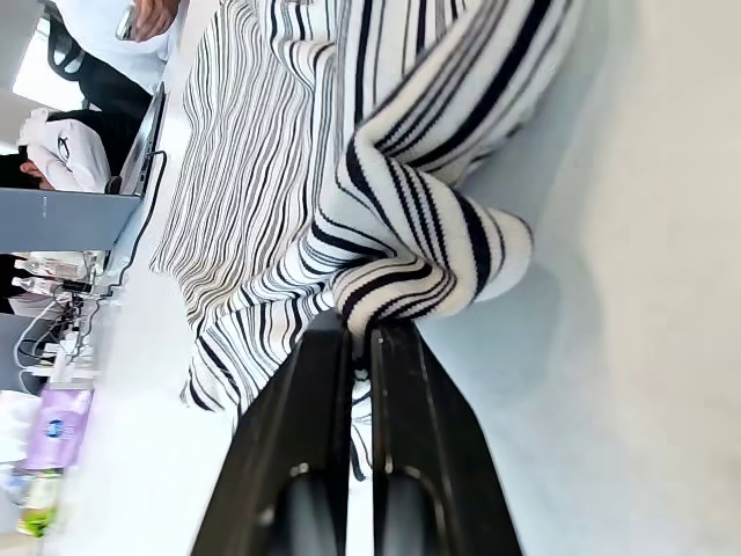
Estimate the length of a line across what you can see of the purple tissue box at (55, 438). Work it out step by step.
Real size ≈ 12.6 cm
Edges: (47, 469), (69, 390)
Apparent size = sqrt((69 - 47)^2 + (469 - 390)^2) = 82 px
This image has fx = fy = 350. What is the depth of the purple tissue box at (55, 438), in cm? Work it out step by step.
Distance from the camera = focal length * real size / apparent size = 350 * 12.6 / 82 = 53.8 cm
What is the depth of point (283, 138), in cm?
19.5
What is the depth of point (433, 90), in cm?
8.1
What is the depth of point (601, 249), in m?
0.08
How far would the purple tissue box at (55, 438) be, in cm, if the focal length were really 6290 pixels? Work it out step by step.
Distance from the camera = focal length * real size / apparent size = 6290 * 12.6 / 82 = 966.5 cm
